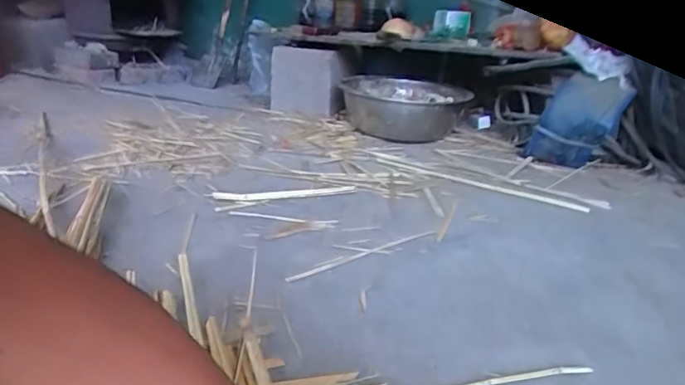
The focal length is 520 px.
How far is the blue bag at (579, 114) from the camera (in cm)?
118.8
